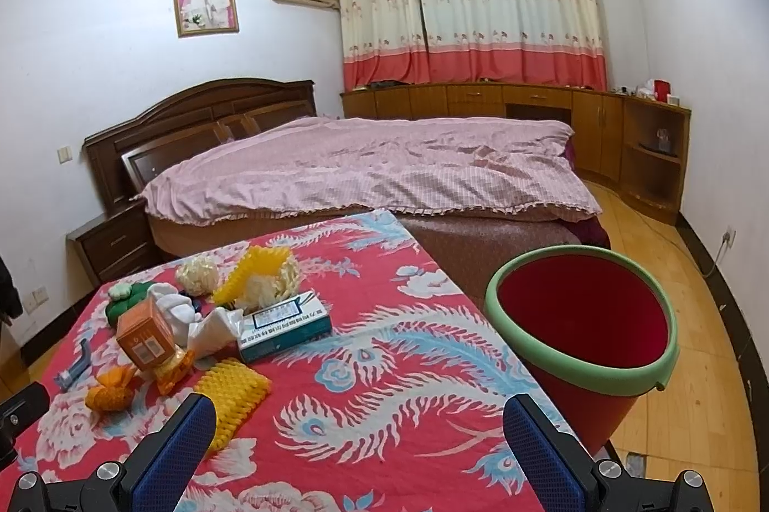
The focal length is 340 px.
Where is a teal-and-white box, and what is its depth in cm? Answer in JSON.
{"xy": [297, 319], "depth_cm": 31.3}
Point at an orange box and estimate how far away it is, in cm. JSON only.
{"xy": [143, 337], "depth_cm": 26.4}
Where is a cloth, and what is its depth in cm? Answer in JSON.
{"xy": [429, 167], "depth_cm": 92.7}
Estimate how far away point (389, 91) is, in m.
2.91
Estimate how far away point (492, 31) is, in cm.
229.8
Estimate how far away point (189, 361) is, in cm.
29.2
